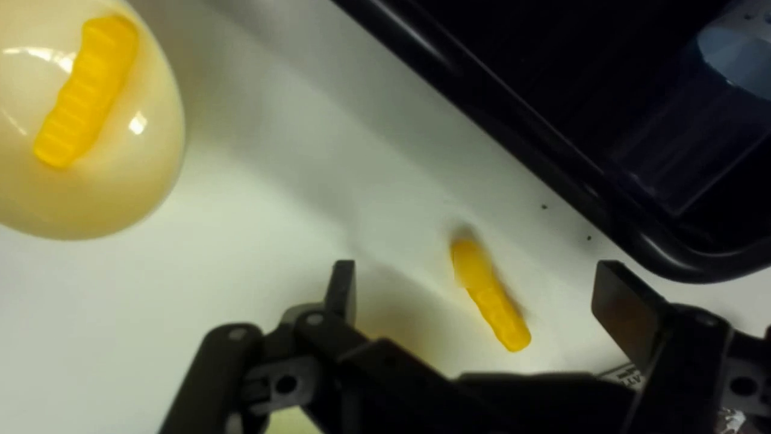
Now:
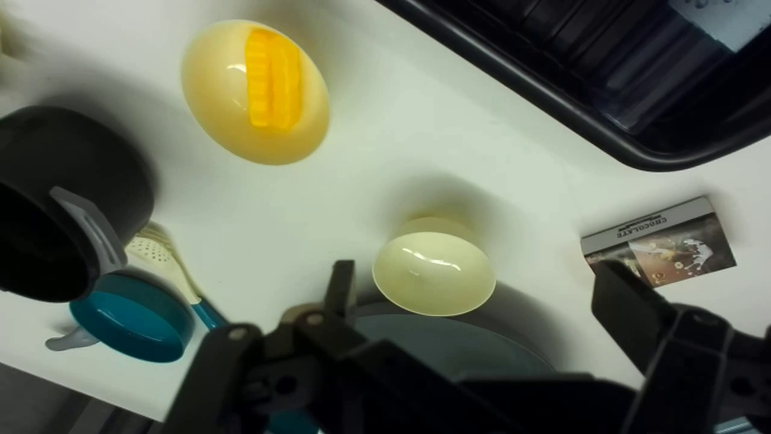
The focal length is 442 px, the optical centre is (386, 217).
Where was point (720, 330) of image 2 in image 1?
on the gripper
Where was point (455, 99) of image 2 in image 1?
[395, 162]
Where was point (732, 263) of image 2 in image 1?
out of view
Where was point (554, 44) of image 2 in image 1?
[540, 90]
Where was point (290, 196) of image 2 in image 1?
[110, 311]
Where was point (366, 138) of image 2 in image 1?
[251, 217]
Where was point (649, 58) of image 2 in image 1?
[676, 112]
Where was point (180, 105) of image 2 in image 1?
out of view
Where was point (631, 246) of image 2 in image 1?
hidden
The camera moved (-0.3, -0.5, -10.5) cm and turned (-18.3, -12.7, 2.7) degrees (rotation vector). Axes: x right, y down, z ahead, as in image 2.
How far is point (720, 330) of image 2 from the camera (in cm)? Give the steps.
In image 1: it moves with the camera, so can't triangulate
Depth by eye ≈ 11.0 cm
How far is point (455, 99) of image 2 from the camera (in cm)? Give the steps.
In image 1: (395, 162)
Lens distortion: small
Without the rotation = (395, 162) rotated by (18.3, 12.7, -2.7) degrees = (495, -1)
Disparity in y = -1 − 99 = -100 px
Pixels from centre = -1 − 217 = -218 px
Depth = (focal length × move down − pixels from centre × move ahead) / disparity = (442 × (-0.5) − (-218) × (-10.5)) / (-100) = (-221 − 2289) / (-100) = -2510 / (-100) = 25.1 cm
